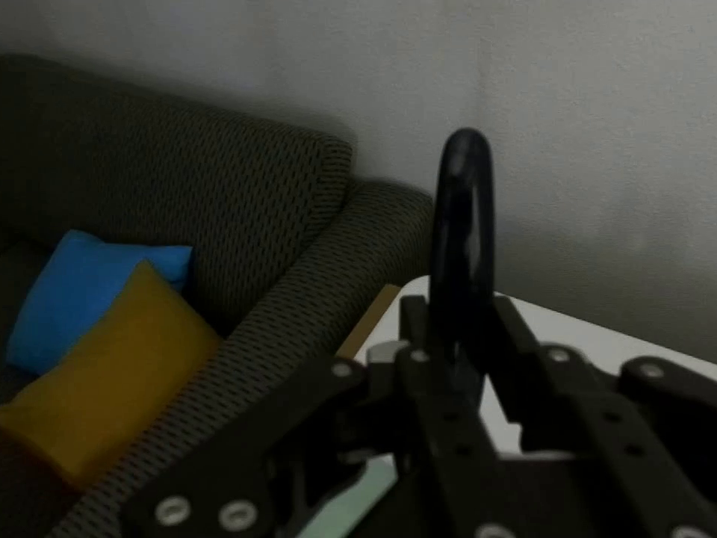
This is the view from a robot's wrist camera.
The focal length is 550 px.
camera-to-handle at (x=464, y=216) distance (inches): 6
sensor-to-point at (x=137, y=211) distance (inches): 36
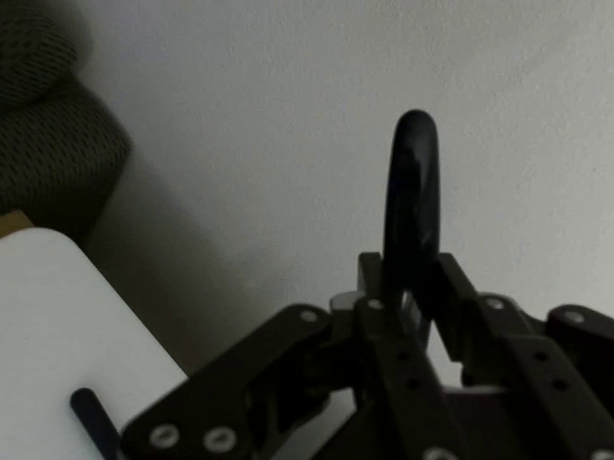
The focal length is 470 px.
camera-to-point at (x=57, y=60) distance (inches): 27
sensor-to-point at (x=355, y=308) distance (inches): 5
